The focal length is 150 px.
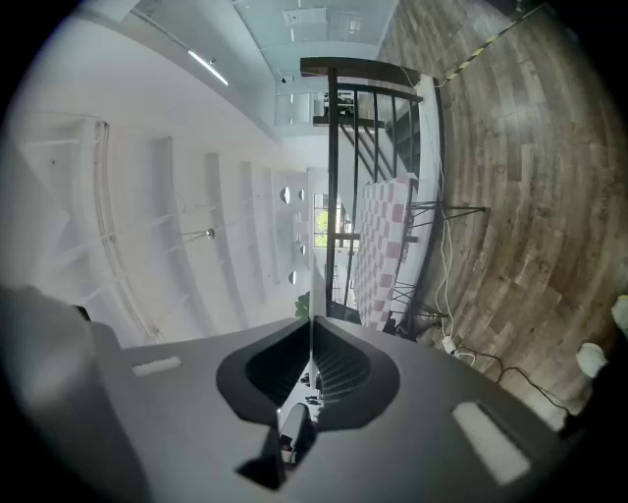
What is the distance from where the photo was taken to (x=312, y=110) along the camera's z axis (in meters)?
3.231

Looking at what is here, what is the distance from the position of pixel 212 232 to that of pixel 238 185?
103.34 inches

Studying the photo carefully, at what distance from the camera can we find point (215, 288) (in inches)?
134.68

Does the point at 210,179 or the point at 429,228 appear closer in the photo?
the point at 429,228

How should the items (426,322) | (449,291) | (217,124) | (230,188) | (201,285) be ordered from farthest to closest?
1. (230,188)
2. (201,285)
3. (217,124)
4. (426,322)
5. (449,291)

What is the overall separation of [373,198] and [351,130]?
2.324 metres

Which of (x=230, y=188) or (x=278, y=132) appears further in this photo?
(x=230, y=188)

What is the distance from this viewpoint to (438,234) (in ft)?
3.969

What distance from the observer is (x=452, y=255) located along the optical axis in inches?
40.03

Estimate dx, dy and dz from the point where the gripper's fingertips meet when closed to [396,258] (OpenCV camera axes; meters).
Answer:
(0.440, 0.001, 0.626)

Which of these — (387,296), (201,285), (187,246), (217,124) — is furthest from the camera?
(201,285)

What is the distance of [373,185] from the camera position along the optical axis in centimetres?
94.0

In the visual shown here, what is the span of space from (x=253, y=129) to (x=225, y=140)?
818 mm

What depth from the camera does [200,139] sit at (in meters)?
2.093

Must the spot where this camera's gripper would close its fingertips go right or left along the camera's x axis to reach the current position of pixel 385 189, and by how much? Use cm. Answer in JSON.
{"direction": "right", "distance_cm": 38.8}

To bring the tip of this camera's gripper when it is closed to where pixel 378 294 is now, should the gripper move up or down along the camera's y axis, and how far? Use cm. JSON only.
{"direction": "down", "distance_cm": 21.9}

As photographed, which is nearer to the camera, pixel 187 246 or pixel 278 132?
pixel 187 246

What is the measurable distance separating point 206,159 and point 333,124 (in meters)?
3.534

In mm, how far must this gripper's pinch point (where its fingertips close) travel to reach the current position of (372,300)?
939

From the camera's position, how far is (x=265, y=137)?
263.6 cm

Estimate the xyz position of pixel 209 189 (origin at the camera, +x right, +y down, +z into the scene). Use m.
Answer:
(-2.674, -1.505, 3.148)

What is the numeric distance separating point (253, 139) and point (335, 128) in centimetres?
251.2

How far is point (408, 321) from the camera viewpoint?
1405 millimetres

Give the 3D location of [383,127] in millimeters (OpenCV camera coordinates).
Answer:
(1264, -2267, 2178)

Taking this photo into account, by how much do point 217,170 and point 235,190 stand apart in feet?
3.063

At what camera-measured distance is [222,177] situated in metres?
3.422

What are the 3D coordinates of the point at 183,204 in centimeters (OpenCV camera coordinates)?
(-243.5, -81.3, 216.9)
